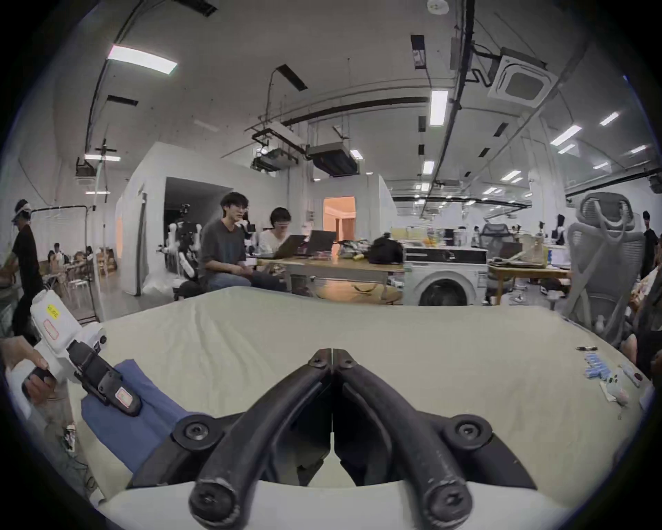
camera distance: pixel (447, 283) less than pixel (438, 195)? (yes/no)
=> Yes.
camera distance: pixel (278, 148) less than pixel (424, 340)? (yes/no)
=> No.
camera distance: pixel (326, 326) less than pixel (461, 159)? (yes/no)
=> Yes.
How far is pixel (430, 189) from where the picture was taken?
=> 7.16 m.
